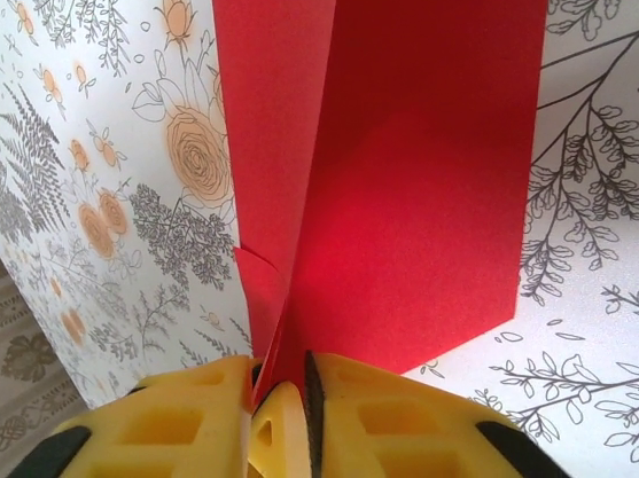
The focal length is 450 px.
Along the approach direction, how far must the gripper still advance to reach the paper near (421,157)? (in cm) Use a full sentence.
In the gripper's forward direction, the gap from the tips to the paper near (421,157) measures 3.0 cm.
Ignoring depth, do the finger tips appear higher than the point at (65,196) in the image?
No.
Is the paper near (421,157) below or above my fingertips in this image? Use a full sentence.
The paper near (421,157) appears above the fingertips in the image.
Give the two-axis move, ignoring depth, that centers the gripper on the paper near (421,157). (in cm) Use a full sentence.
To aim the arm at the paper near (421,157), jog it 3.4 cm right and 3.7 cm up.
